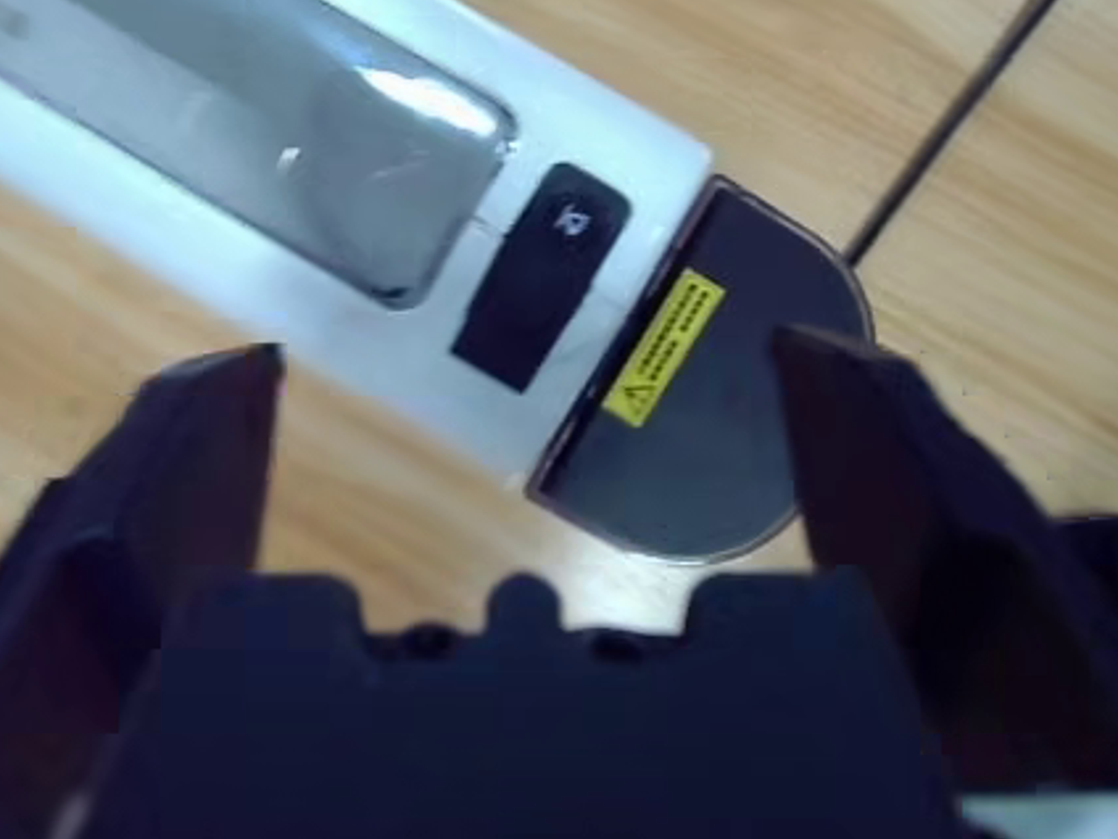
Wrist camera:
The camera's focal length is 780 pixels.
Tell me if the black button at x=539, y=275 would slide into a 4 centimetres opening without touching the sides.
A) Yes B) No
A
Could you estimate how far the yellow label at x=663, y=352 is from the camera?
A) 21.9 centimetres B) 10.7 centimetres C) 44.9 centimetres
A
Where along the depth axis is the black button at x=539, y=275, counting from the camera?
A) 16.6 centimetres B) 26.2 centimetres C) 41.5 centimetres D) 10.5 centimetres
A
